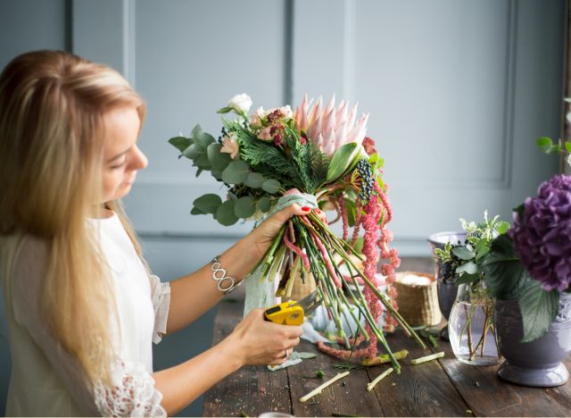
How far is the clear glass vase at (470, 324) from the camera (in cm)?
137.1
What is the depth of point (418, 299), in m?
1.671
